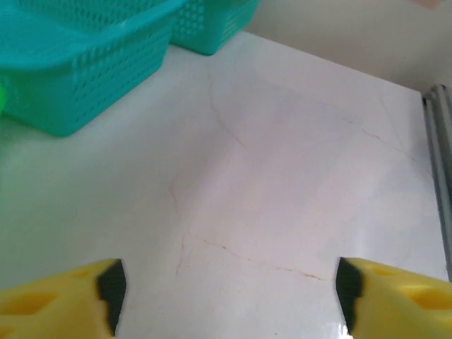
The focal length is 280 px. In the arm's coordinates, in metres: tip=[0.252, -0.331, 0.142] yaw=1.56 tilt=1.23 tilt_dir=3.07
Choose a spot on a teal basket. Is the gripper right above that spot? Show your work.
Teal basket: at (78, 67)
Going straight down, the gripper lands: below the image
Gap right in the image ≈ -0.122 m
Gap up in the image ≈ 0.180 m
Image right, in the arm's axes = (cos(yaw), sin(yaw)) = (cos(1.56), sin(1.56)) = (0.011, 1.000)
Image up, in the arm's axes = (-sin(yaw), cos(yaw)) = (-1.000, 0.011)
Move = gap right × image right + gap up × image up = -0.122 × (0.011, 1.000) + 0.180 × (-1.000, 0.011) = (-0.181, -0.120) m
New position = tip + move = (0.252, -0.331) + (-0.181, -0.120) = (0.071, -0.451) m
Distance to move = √((-0.181)² + (-0.120)²) = 0.217 m
Lined up (within 0.02 m)? 0.217 ≥ 0.02, so no
